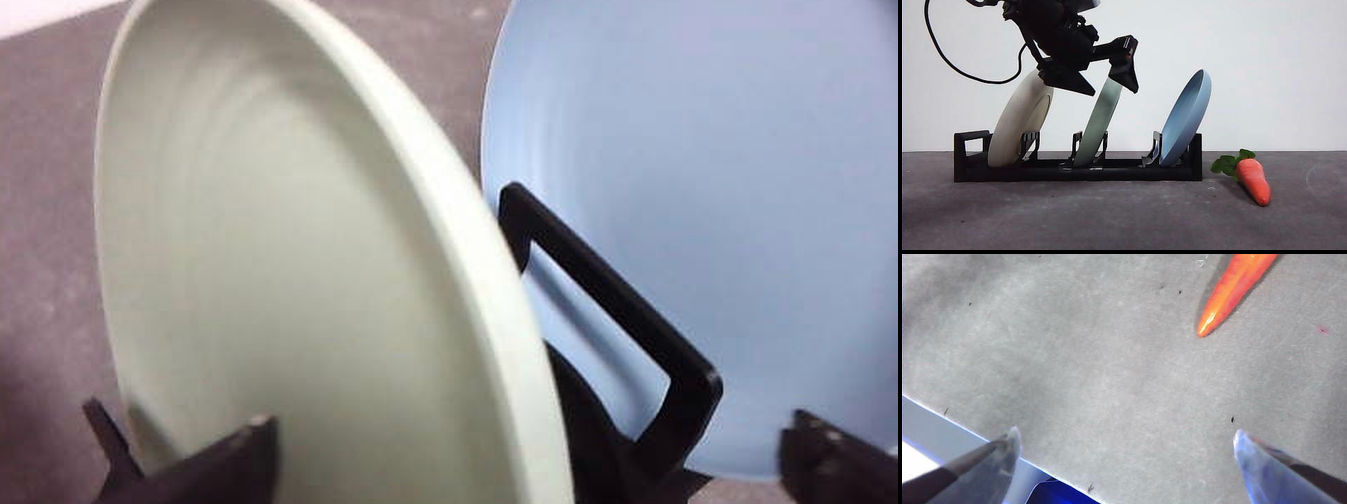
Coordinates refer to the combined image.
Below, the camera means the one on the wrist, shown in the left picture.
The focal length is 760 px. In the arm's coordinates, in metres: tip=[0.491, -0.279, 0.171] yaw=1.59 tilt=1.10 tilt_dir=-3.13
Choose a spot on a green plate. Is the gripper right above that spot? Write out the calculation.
Green plate: at (304, 370)
Spot straight below the gripper: (532, 439)
Offset right in the picture ≈ -0.058 m
Offset up in the picture ≈ 0.047 m
Picture right, in the arm's axes = (cos(yaw), sin(yaw)) = (cos(1.59), sin(1.59)) = (-0.019, 1.000)
Picture up, in the arm's axes = (-sin(yaw), cos(yaw)) = (-1.000, -0.019)
Move = offset right × picture right + offset up × picture up = -0.058 × (-0.019, 1.000) + 0.047 × (-1.000, -0.019) = (-0.046, -0.059) m
Target = tip + move = (0.491, -0.279) + (-0.046, -0.059) = (0.445, -0.338) m
Length of the move = √((-0.046)² + (-0.059)²) = 0.075 m
Lined up (within 0.02 m)? 0.075 ≥ 0.02, so no
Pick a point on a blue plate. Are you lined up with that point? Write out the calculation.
Blue plate: at (776, 166)
Spot straight below the gripper: (532, 439)
Offset right in the picture ≈ 0.076 m
Offset up in the picture ≈ 0.121 m
Picture right, in the arm's axes = (cos(yaw), sin(yaw)) = (cos(1.59), sin(1.59)) = (-0.019, 1.000)
Picture up, in the arm's axes = (-sin(yaw), cos(yaw)) = (-1.000, -0.019)
Move = offset right × picture right + offset up × picture up = 0.076 × (-0.019, 1.000) + 0.121 × (-1.000, -0.019) = (-0.122, 0.074) m
Target = tip + move = (0.491, -0.279) + (-0.122, 0.074) = (0.369, -0.205) m
Length of the move = √((-0.122)² + 0.074²) = 0.143 m
Lined up (within 0.02 m)? 0.143 ≥ 0.02, so no
